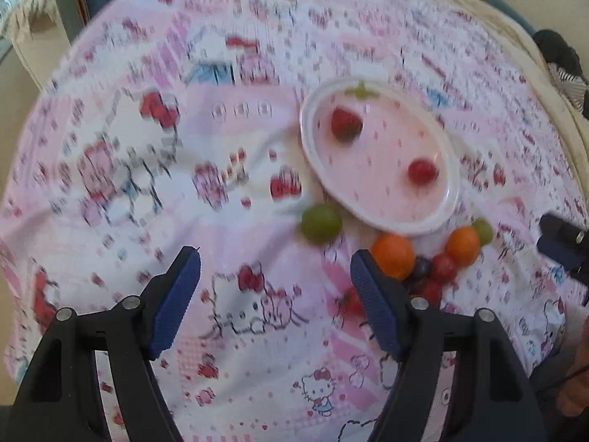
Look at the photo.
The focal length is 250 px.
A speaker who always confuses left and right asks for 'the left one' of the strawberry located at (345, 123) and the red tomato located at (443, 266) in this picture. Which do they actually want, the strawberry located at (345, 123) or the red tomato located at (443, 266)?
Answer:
the red tomato
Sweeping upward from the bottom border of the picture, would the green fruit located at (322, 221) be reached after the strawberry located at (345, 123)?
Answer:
no
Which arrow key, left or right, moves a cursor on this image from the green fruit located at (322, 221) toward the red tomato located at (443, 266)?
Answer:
right
